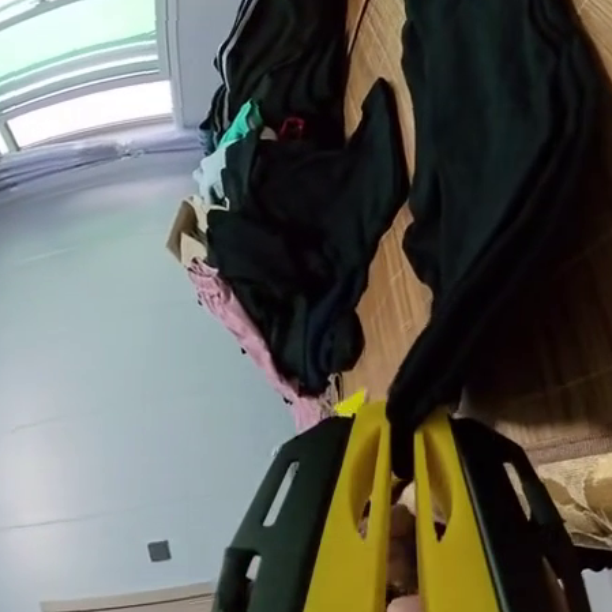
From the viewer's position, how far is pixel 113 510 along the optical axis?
199.7 cm

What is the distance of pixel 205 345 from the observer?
2.509 meters

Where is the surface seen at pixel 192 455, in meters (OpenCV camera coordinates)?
(-0.727, 0.858, 2.186)

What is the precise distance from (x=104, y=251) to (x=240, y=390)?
1505 millimetres

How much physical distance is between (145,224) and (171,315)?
0.805 metres

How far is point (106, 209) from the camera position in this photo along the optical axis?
9.524ft

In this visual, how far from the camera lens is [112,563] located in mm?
1851

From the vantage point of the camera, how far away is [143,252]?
2.774 m

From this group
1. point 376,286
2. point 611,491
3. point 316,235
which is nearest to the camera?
point 611,491

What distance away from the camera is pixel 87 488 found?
2038 mm

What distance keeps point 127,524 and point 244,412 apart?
3.353 ft

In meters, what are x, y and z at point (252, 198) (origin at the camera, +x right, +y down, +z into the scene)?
(-0.109, -0.216, 0.775)

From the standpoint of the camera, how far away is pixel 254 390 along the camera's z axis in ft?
7.876

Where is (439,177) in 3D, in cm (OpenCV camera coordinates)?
(12.3, -13.2, 36.0)

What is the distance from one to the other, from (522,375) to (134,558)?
2.480 m

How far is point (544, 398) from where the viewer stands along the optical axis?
0.236 m

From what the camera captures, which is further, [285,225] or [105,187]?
[105,187]

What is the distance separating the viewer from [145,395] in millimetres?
2327

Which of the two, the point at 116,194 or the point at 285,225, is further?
the point at 116,194

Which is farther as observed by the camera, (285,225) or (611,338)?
(285,225)

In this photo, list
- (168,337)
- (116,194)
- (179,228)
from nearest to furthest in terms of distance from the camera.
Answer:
1. (179,228)
2. (168,337)
3. (116,194)

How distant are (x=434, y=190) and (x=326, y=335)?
1.615 feet

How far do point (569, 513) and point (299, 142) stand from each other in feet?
2.500
